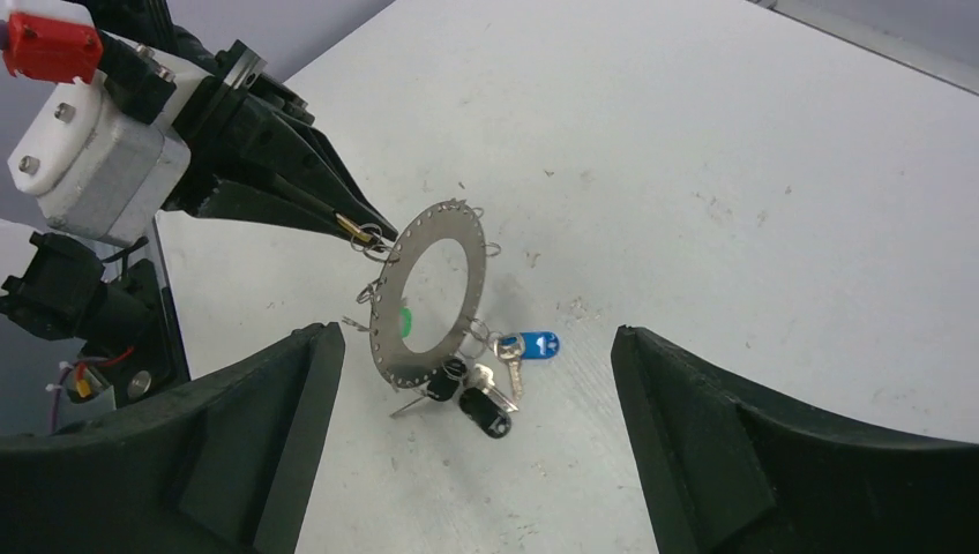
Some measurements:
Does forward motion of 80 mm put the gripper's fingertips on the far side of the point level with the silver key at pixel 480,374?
No.

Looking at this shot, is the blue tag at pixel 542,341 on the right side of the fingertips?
Yes.

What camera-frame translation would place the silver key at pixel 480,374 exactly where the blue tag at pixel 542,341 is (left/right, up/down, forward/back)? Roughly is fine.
49 mm to the right, 29 mm up and 10 mm back.

